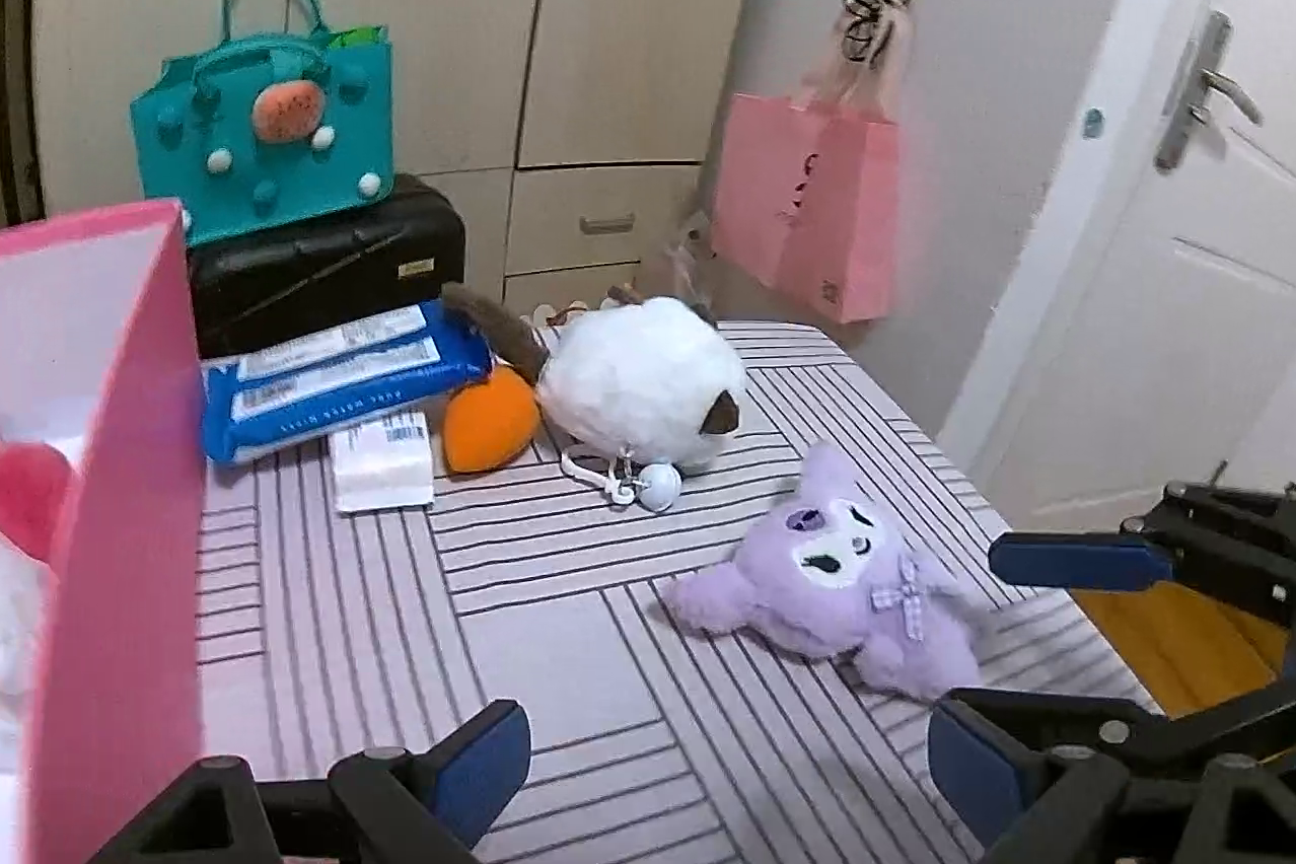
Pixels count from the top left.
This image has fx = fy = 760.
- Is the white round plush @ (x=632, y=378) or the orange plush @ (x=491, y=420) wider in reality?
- the white round plush
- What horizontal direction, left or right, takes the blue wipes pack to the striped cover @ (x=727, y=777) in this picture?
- right
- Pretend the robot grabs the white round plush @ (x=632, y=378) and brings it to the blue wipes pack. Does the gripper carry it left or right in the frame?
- left
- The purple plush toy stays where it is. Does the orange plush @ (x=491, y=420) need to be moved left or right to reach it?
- right
